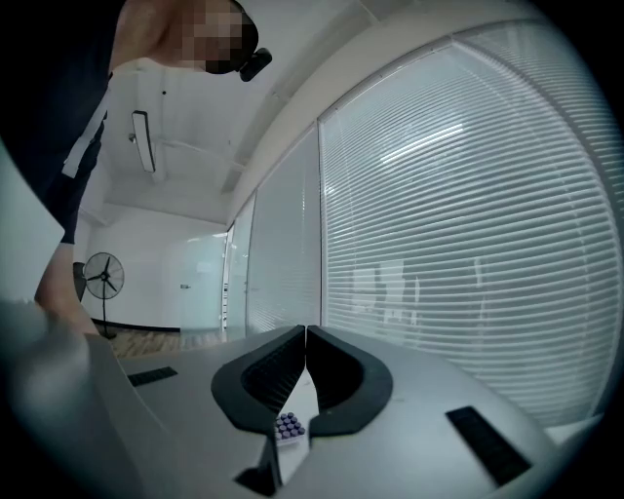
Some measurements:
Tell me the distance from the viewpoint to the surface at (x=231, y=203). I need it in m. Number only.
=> 2.809
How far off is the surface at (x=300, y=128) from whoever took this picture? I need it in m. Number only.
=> 1.004
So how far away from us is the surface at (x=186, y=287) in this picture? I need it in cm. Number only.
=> 215.6
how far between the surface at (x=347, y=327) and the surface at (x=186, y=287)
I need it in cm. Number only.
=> 293.2
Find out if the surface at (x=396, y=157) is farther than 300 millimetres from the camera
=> yep
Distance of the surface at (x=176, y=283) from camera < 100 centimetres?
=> nope
